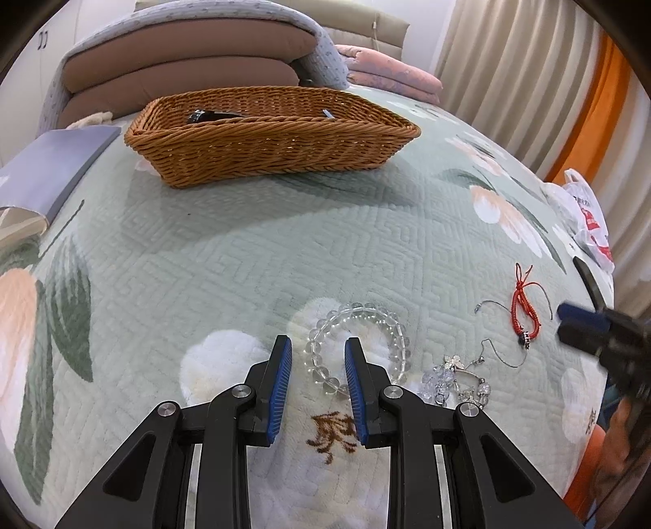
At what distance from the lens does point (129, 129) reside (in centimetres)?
12.9

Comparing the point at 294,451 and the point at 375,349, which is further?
the point at 375,349

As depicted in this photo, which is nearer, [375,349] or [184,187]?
[375,349]

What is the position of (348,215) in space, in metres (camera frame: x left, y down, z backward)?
(-0.023, -0.051, -0.199)

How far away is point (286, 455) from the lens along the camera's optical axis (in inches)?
3.52

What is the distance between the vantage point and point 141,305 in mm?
117

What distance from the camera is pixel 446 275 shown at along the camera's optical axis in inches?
7.05

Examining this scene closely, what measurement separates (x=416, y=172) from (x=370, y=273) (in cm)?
20.8

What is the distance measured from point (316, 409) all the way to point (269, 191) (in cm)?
17.1

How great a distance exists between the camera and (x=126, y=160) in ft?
0.694

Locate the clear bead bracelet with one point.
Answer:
(333, 317)

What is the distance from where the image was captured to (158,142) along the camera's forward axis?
0.406 ft

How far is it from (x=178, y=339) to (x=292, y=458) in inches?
3.17

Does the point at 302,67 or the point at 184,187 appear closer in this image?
the point at 184,187

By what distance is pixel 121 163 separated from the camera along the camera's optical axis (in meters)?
0.206

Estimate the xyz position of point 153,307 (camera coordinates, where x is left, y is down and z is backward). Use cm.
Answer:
(9.4, 1.6, -11.9)

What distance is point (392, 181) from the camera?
0.258 m

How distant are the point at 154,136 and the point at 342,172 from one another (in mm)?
185
